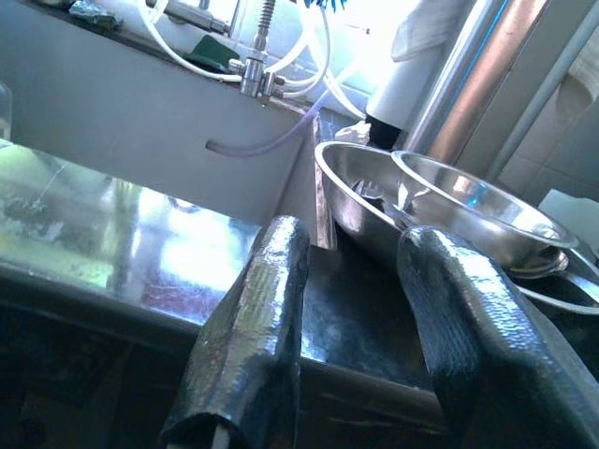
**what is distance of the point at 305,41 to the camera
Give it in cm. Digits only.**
54.9

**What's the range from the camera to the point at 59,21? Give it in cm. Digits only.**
52.0

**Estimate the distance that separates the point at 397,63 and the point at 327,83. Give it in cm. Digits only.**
10.0

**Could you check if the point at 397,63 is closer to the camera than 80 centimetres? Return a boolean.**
true

